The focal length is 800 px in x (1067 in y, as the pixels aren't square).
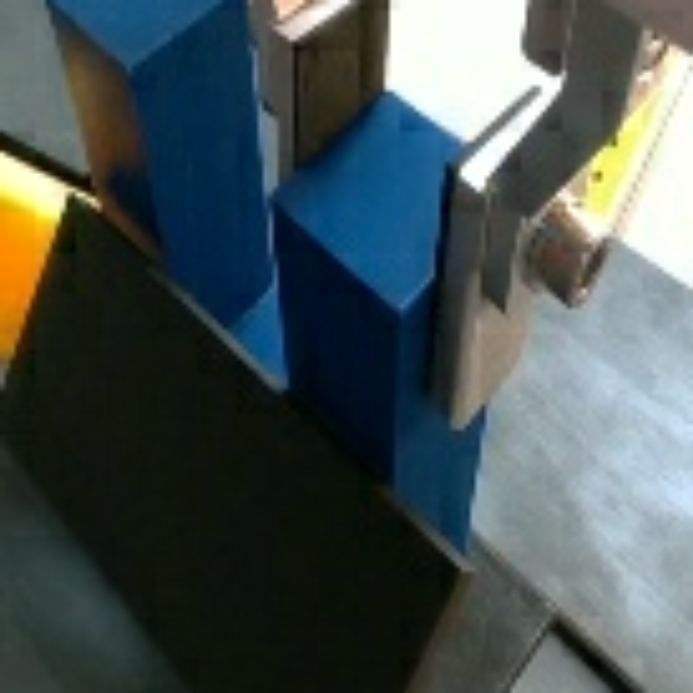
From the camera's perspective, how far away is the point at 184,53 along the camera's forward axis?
0.16 m

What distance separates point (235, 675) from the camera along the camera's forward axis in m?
0.15

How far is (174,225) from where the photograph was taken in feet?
0.58

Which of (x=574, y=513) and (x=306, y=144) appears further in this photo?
(x=574, y=513)

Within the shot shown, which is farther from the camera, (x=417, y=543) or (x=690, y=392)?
(x=690, y=392)

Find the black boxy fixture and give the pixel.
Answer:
(245,574)

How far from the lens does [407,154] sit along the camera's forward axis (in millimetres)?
140

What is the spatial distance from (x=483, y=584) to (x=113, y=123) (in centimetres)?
12.4

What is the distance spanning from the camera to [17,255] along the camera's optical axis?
0.23m

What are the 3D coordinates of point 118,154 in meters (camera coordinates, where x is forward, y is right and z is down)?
(0.173, -0.049, -0.030)

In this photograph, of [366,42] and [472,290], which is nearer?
[472,290]

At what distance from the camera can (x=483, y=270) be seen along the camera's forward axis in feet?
0.38

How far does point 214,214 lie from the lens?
18.6 centimetres

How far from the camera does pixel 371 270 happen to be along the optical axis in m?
0.13

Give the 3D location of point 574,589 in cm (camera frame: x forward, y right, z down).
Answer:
(35.5, 10.4, 8.3)

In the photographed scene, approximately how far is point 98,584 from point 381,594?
6.7cm

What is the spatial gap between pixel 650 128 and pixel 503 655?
0.42 meters

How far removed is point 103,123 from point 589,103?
0.354 ft
